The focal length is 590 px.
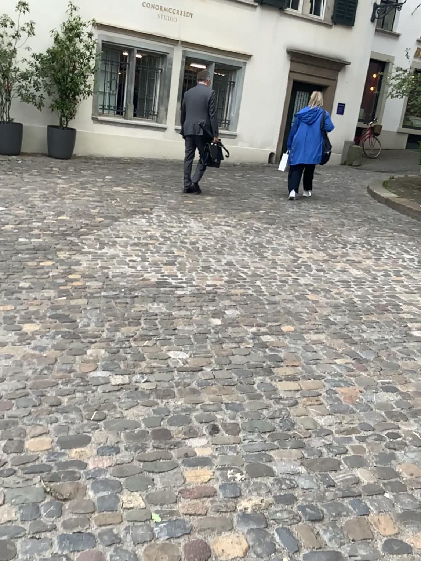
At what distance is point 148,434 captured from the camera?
2.38m

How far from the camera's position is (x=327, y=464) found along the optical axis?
7.49 ft

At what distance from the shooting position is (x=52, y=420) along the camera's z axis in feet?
7.94

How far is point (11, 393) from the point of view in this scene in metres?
2.61

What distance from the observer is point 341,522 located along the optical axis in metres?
1.97

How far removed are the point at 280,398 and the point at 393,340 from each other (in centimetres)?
118

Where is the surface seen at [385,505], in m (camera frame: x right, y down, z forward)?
(0.62, 0.80, 2.07)

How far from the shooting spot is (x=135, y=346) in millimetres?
3214

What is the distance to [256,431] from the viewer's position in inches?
97.6

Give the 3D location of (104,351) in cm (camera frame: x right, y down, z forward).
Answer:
(-56, 38, 311)

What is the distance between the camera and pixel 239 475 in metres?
2.17

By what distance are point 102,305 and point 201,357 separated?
0.94 m

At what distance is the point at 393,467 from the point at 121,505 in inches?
42.5

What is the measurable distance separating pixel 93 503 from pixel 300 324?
2121 millimetres

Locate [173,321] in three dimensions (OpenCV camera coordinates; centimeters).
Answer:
(-23, 25, 361)

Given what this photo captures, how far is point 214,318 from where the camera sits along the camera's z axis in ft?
12.2
